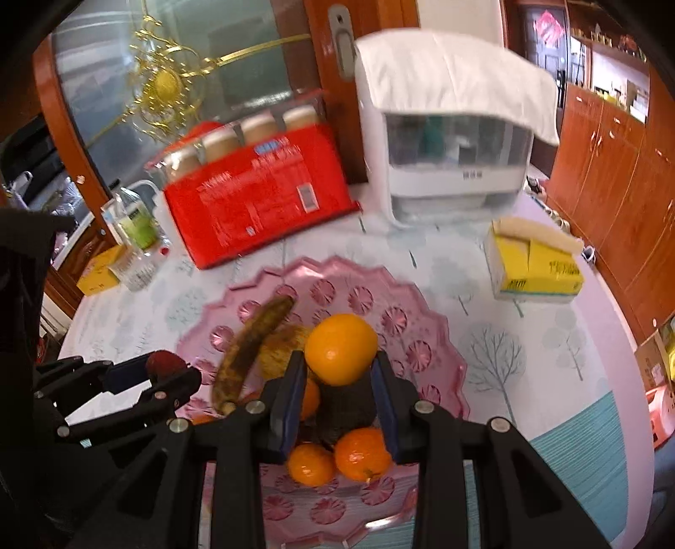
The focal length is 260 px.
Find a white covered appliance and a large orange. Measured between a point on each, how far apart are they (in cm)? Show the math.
White covered appliance: pixel (453, 109), depth ≈ 20.8 cm
Large orange: pixel (341, 347), depth ≈ 10.8 cm
Gap in the image plane ≈ 25.3 cm
Depth gap = 20.8 - 10.8 = 10.0 cm
Straight-line distance = sqrt(gap in the image plane^2 + depth gap^2) = sqrt(25.3^2 + 10.0^2) = 27.2 cm
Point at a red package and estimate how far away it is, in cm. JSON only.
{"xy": [282, 186], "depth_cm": 35.8}
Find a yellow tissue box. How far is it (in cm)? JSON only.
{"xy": [526, 269], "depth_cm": 24.8}
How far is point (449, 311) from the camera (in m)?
0.290
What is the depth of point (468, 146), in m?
0.279
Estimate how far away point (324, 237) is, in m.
0.407
